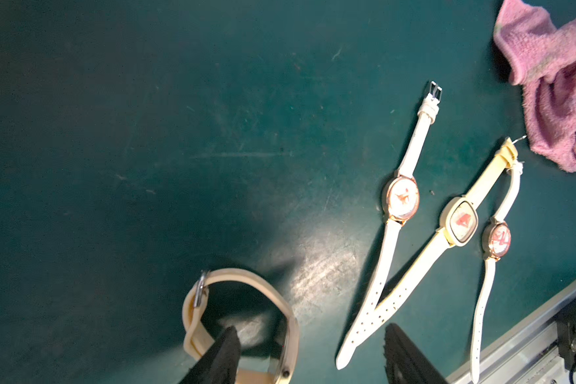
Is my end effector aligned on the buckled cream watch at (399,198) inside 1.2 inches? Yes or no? no
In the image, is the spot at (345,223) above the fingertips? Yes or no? yes
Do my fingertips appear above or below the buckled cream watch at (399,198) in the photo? below
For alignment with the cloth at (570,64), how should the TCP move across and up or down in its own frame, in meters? right 0.238 meters, up 0.104 meters
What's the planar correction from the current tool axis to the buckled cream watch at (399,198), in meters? right 0.062 meters, up 0.021 meters
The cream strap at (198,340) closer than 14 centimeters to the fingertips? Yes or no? yes
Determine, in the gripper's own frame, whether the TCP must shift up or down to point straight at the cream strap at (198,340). down
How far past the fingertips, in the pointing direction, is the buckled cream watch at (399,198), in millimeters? 78 millimeters
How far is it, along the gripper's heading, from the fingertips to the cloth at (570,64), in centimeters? 17.3 centimeters
